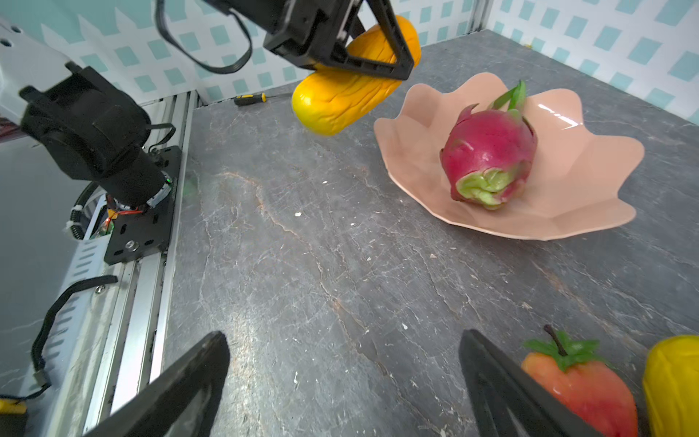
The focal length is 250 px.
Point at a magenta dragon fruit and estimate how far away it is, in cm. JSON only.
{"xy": [486, 155], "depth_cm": 23.0}
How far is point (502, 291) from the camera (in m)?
0.233
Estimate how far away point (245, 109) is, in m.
0.484
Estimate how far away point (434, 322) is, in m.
0.223
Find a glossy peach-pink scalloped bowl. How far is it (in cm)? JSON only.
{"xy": [569, 202], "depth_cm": 24.5}
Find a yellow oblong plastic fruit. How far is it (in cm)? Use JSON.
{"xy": [336, 96], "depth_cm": 17.4}
